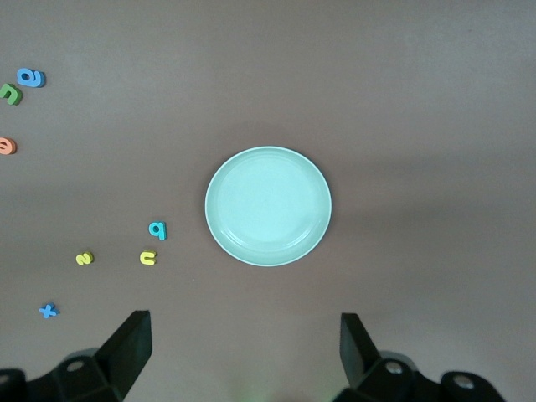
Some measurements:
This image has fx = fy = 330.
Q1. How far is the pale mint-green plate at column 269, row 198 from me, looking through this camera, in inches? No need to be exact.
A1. 21 inches

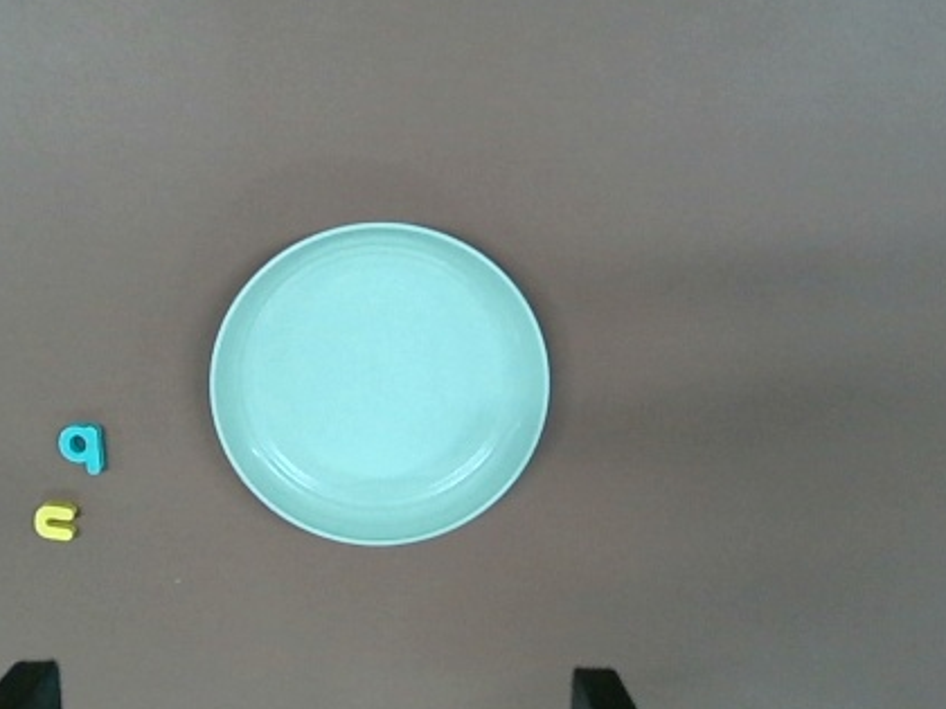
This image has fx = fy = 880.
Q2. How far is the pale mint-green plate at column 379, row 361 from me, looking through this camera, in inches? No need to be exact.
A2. 21 inches

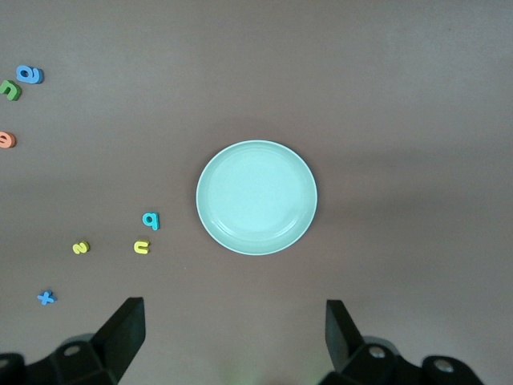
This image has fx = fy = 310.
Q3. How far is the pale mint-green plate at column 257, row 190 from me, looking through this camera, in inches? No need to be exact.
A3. 21 inches

